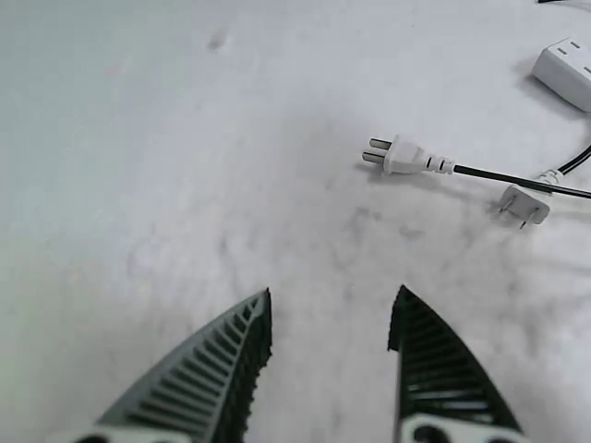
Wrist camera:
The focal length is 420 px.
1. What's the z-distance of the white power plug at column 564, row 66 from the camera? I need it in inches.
10.3 inches
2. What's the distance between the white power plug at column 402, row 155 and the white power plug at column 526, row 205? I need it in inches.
2.7 inches
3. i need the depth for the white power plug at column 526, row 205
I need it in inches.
8.6 inches
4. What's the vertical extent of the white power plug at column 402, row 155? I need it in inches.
0.7 inches
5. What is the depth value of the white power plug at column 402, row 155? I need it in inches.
9.4 inches
